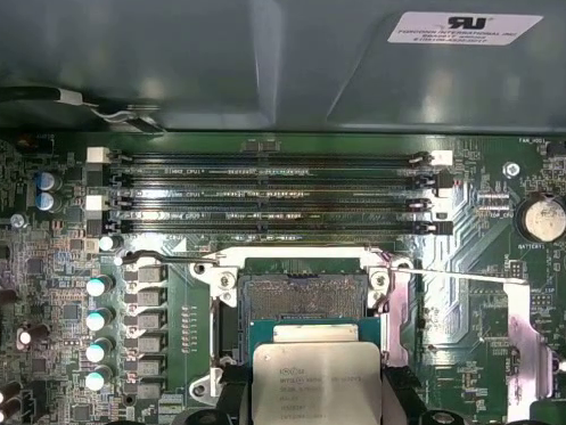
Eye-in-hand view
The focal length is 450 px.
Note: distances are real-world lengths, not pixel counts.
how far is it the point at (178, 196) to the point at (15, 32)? approximately 109mm
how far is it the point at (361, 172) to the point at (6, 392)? approximately 186mm
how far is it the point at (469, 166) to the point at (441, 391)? approximately 108mm
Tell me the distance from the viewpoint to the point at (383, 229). approximately 210mm
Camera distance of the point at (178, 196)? approximately 208mm
